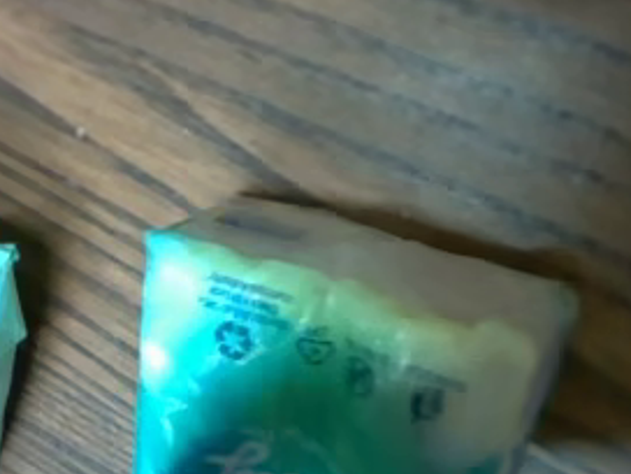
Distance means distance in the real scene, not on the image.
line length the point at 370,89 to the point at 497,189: 22 millimeters
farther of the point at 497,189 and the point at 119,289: the point at 119,289
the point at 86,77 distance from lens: 119 millimeters
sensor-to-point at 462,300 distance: 88 millimeters
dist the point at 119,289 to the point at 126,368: 15 millimeters
